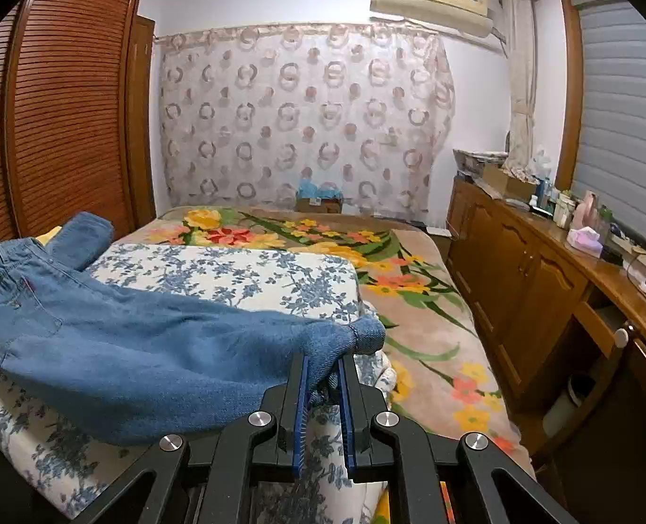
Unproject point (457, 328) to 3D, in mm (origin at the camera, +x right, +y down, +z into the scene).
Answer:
(392, 188, 779)

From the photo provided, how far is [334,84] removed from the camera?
175.1 cm

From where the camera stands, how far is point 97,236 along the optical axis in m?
0.506

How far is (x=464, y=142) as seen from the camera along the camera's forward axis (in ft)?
6.019

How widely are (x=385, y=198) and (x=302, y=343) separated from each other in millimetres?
2055

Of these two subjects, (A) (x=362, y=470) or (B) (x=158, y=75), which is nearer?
(A) (x=362, y=470)

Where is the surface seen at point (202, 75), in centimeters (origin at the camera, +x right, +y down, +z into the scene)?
(-86.9, -140.0, 171.3)

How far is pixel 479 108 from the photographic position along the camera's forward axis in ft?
5.555

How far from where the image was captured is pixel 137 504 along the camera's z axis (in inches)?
1.54

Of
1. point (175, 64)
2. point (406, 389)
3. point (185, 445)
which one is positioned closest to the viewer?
point (185, 445)

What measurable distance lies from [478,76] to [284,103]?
140.5 cm

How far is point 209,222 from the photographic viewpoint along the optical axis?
1.354 meters

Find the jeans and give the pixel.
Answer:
(136, 345)

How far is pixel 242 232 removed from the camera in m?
1.308

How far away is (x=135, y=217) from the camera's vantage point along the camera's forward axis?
1318 millimetres

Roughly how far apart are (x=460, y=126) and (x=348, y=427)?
7.306 feet

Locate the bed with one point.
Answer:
(240,274)

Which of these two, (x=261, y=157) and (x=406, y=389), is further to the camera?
(x=261, y=157)

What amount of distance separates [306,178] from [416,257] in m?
1.146
